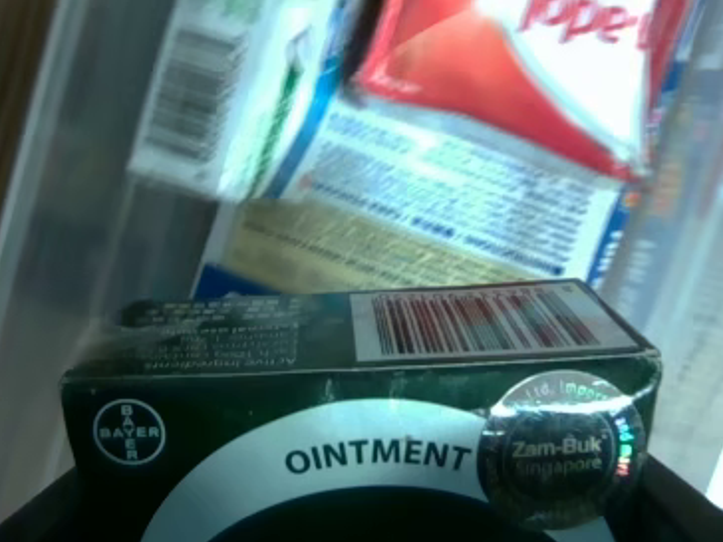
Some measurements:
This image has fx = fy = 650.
1. Distance of pixel (24, 36) from camera < 500 millimeters?
yes
2. Can you tell how far pixel (573, 509) is from the camera?
The camera is 71 millimeters from pixel (573, 509).
3. I want to know how far pixel (64, 525) is from the camera.
69 millimeters, roughly.
4. How far back from the lens is pixel (326, 191)?
It's about 172 millimeters away.
